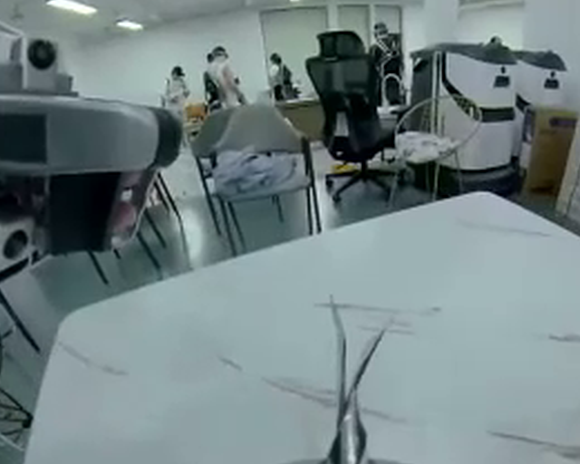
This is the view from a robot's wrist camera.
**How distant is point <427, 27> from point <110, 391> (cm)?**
334.2

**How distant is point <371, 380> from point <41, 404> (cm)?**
33.5

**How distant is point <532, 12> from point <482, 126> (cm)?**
147.1

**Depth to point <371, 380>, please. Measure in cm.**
25.4

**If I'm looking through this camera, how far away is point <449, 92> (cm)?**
202.2

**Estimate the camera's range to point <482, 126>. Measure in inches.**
78.4

